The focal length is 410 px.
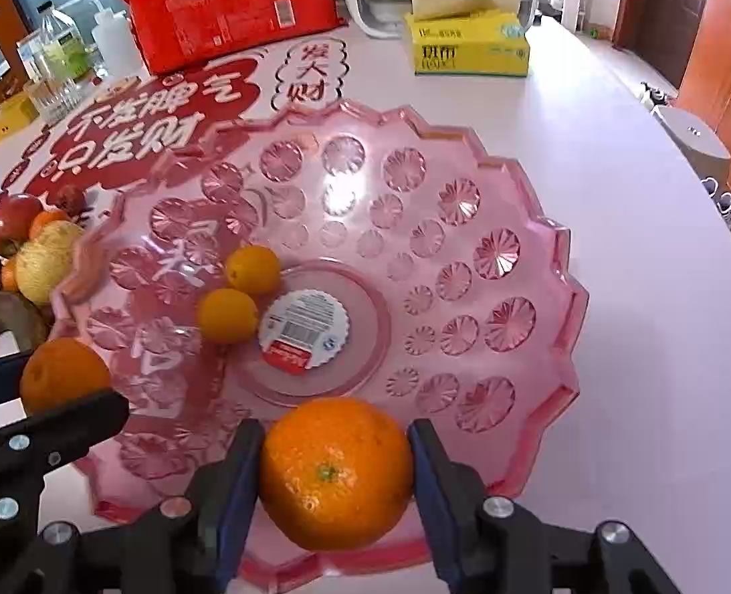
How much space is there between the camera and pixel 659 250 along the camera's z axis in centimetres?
25.9

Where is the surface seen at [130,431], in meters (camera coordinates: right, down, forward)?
(-0.114, 0.064, 0.166)

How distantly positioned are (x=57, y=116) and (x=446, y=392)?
0.692 m

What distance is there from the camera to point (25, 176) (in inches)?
15.62

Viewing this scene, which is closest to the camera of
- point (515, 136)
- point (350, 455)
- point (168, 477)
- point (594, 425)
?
point (350, 455)

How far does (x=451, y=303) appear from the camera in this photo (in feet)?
0.716

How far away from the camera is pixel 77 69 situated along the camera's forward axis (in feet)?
1.669

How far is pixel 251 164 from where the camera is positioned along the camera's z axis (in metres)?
0.260

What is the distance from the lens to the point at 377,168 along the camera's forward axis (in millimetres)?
256

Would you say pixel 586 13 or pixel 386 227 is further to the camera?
pixel 586 13

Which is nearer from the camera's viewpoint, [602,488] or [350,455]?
[350,455]

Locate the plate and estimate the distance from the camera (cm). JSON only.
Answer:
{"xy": [535, 237], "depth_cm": 19.2}

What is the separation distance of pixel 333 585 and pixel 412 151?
24.9cm

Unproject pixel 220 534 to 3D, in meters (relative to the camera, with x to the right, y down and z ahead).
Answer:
(-0.028, 0.046, 0.067)

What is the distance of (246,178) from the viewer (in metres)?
0.261

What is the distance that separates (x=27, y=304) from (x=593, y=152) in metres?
0.505

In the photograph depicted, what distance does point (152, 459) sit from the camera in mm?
156

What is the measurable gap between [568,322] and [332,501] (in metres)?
0.123
